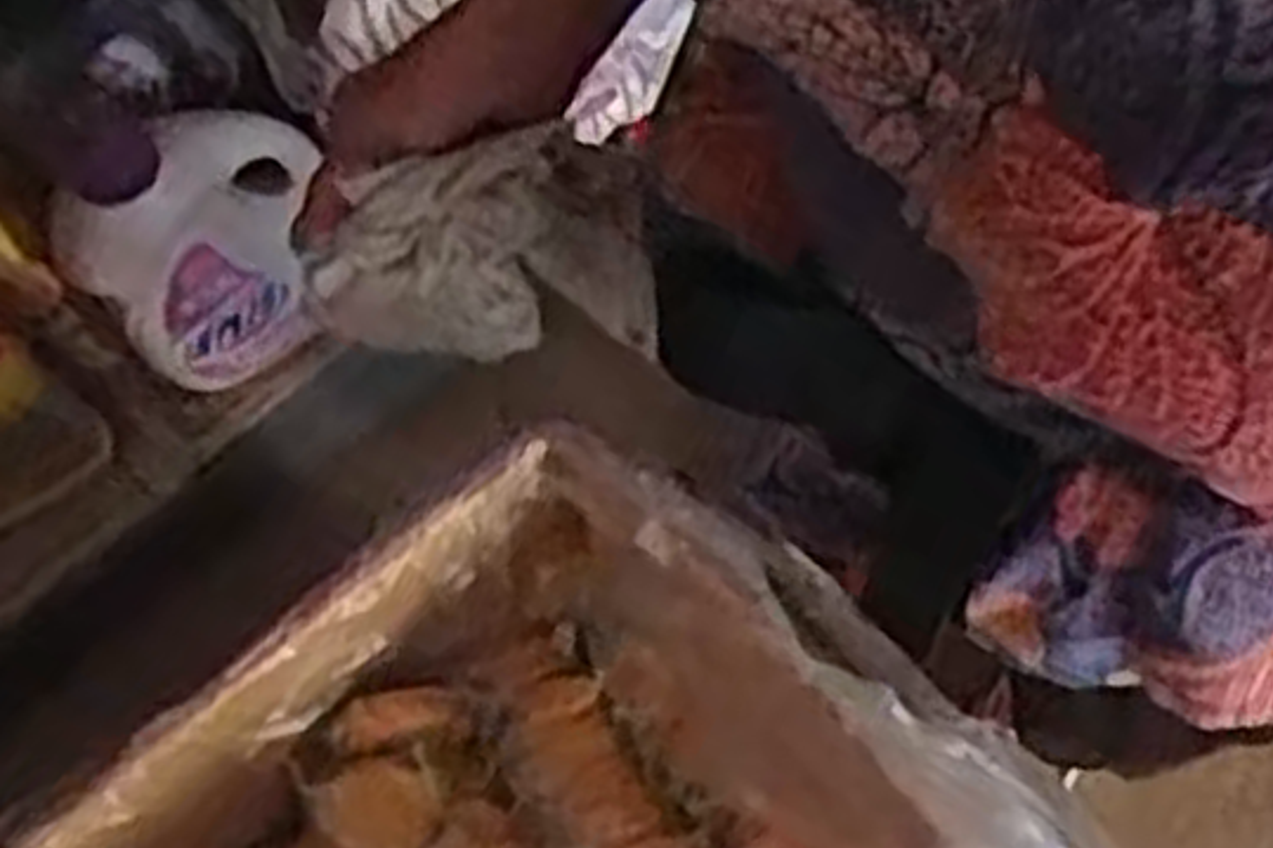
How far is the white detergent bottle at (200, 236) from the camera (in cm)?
123.9
